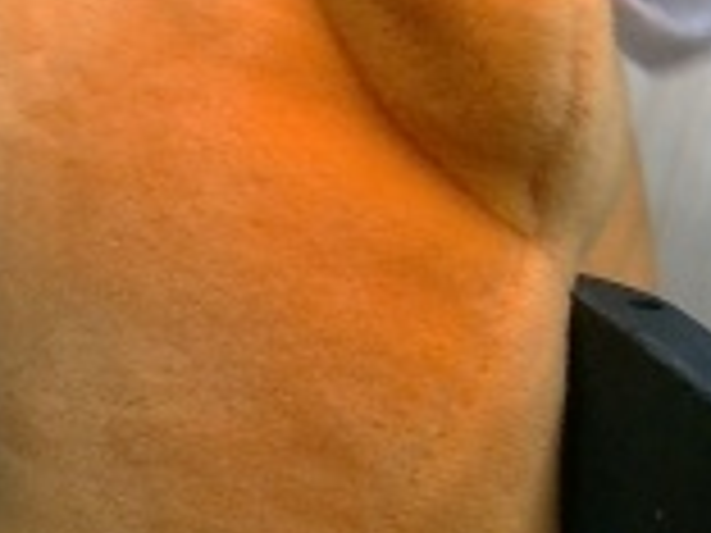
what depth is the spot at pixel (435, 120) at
0.085 m

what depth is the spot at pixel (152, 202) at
0.082 m

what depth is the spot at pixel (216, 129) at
0.084 m

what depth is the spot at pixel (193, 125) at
0.084 m

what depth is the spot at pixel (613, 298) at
0.095 m

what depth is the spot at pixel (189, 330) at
0.080 m

